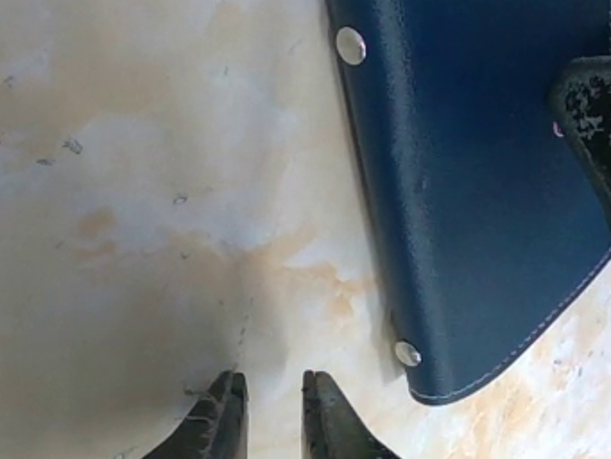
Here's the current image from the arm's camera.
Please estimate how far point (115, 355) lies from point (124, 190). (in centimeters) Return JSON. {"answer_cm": 2.9}
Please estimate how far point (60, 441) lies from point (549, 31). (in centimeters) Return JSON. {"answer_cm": 12.6}
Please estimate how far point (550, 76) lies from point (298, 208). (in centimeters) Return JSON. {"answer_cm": 6.5}
